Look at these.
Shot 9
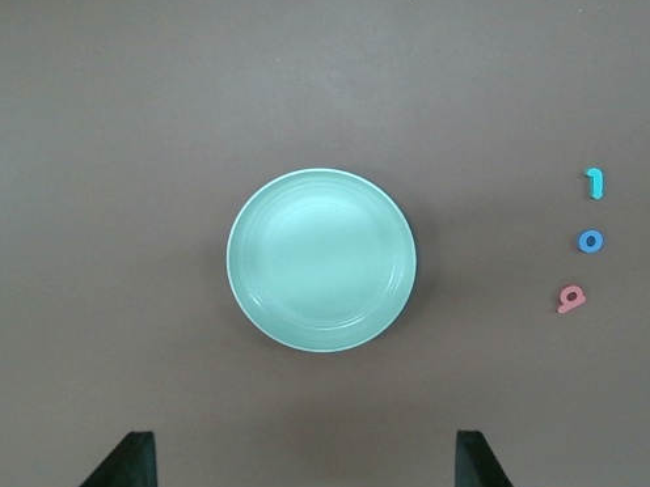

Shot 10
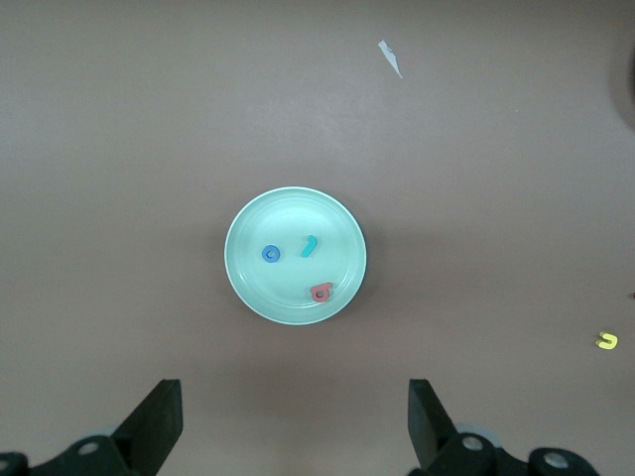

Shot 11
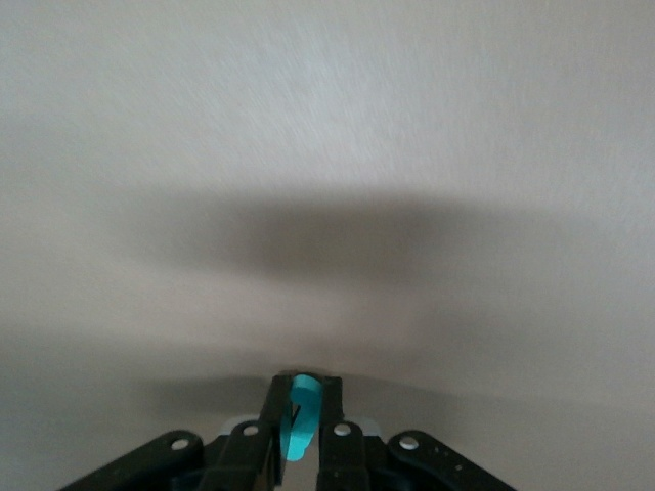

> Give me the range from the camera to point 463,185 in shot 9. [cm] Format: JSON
{"answer_cm": 53.2}
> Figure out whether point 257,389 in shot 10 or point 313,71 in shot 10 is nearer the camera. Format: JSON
{"answer": "point 313,71 in shot 10"}
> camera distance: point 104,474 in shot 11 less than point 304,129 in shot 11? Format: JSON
{"answer": true}
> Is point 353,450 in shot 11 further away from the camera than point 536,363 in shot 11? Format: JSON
{"answer": false}
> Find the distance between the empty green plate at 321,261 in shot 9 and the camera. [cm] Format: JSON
{"answer_cm": 55.1}
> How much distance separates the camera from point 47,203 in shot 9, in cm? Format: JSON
{"answer_cm": 56.1}
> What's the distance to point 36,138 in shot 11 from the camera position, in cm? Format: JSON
{"answer_cm": 14.8}
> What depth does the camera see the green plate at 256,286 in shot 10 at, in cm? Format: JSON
{"answer_cm": 56.2}
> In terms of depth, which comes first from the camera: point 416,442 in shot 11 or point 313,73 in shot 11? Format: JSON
{"answer": "point 416,442 in shot 11"}
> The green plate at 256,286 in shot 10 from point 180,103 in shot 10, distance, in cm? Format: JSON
{"answer_cm": 27.6}
